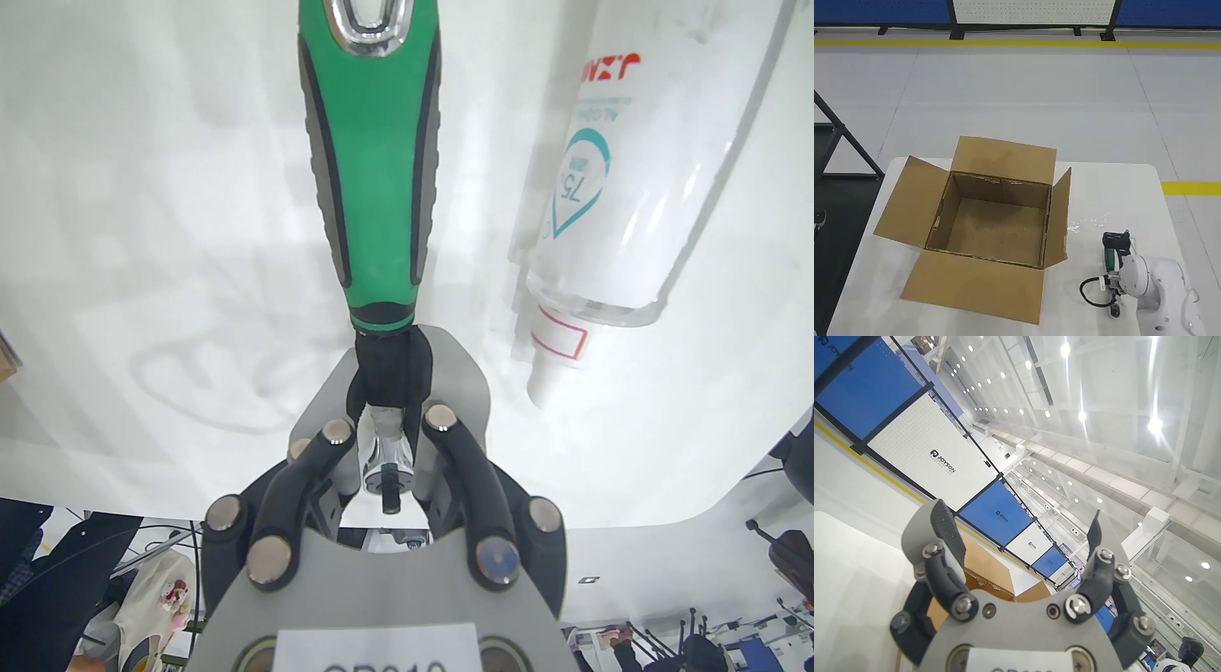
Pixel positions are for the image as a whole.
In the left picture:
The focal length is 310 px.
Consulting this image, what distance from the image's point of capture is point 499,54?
7.6 centimetres

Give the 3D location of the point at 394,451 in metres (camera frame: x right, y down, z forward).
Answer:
(-0.001, 0.044, 0.120)

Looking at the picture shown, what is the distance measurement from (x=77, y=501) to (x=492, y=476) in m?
0.35

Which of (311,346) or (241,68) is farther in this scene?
(311,346)

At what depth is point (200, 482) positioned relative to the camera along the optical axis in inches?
8.26

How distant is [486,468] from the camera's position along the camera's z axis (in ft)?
0.25

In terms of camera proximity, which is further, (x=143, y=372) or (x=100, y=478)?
(x=100, y=478)

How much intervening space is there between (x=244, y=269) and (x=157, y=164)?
0.04 meters

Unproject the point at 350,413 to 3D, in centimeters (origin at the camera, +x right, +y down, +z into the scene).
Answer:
(-1.5, 2.4, 9.9)

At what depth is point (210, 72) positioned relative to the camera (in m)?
0.08

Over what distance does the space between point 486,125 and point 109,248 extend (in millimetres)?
143

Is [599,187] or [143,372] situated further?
[143,372]

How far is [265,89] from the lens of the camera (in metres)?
0.08

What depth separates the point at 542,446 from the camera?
16.9cm

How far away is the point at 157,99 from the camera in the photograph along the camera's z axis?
0.278 feet

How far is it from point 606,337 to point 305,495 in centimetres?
9.1

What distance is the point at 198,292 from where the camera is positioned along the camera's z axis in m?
0.12

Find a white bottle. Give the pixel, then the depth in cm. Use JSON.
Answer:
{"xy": [610, 166], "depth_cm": 6.4}
